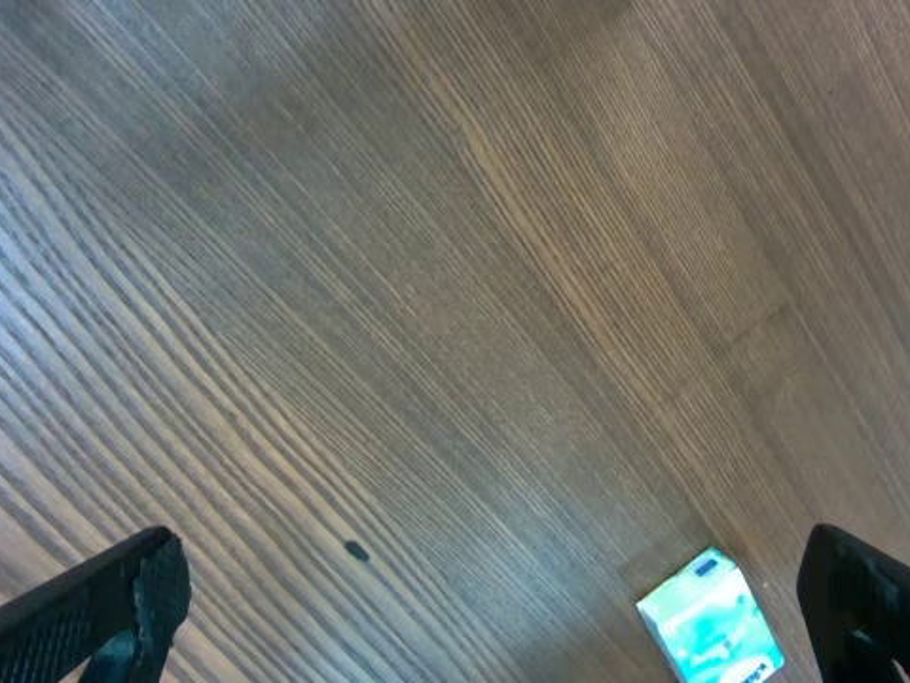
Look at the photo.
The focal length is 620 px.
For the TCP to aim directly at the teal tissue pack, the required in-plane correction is 4.1 inches to the right and 7.1 inches down.
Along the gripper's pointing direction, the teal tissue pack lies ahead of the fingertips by 5.6 inches.
